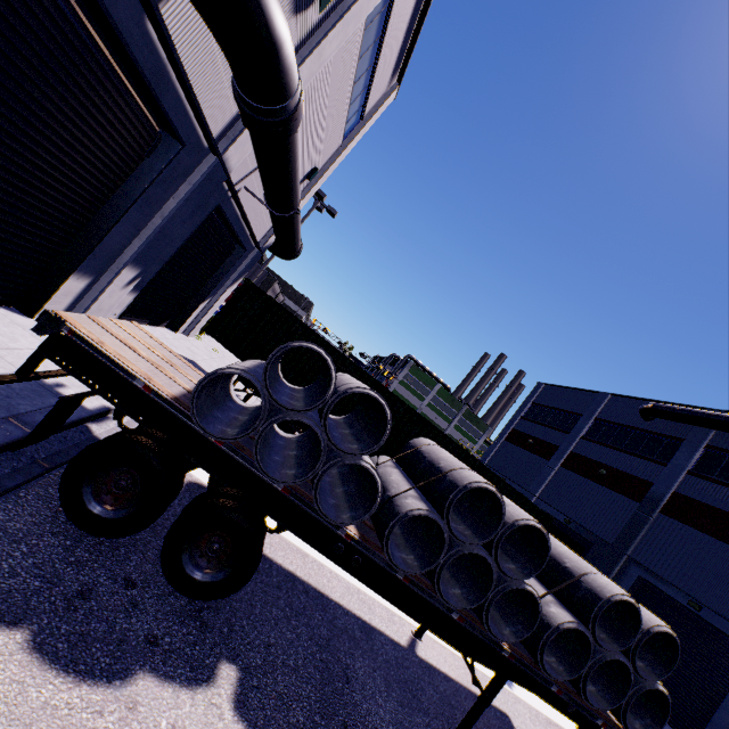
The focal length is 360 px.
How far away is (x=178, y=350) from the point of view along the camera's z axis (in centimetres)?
1257

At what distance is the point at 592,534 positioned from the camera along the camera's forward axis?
22.6 m

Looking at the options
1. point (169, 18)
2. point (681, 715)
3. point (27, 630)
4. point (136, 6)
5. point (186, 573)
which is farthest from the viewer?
point (681, 715)

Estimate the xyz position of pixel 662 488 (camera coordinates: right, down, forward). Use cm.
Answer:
(1708, 709, 2091)

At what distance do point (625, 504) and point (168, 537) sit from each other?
87.0 feet

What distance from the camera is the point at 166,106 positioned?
615cm

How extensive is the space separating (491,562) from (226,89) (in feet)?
30.8

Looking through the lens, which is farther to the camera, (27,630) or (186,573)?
(186,573)

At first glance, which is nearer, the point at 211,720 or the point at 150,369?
the point at 211,720

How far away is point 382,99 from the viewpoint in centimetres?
1662

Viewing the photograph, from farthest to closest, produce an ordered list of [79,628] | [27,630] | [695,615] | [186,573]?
[695,615] > [186,573] > [79,628] > [27,630]

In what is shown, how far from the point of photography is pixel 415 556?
196 inches

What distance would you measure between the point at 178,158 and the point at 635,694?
39.4 ft

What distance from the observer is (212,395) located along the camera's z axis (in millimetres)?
4902

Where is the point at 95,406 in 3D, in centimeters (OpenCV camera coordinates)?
(-421, 65, 570)

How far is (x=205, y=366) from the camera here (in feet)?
43.7

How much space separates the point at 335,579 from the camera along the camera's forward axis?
270 inches

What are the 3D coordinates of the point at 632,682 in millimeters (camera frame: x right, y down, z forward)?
(3901, 4630, 5301)

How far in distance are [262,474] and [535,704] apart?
896 centimetres

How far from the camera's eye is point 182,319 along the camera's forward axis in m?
14.7

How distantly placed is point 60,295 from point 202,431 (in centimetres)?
554

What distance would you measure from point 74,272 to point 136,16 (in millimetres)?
4491

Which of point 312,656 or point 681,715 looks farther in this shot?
point 681,715
